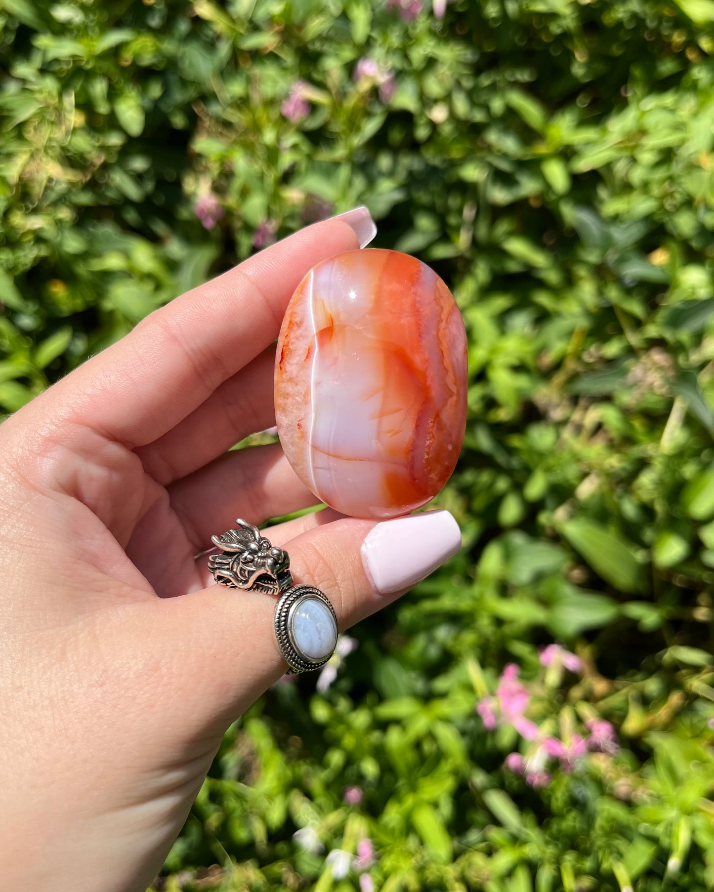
(1) What's the z-distance of the orange and white stone at (371, 383) from the camera, in millimeters? Just the number.
Solution: 211
(2) Along its longest axis, how long is the silver ring bezel at (286, 625), in millimeters? Just the number.
Solution: 18
(3) Is the width of the orange and white stone at (371, 383) above 82 mm?
Solution: no
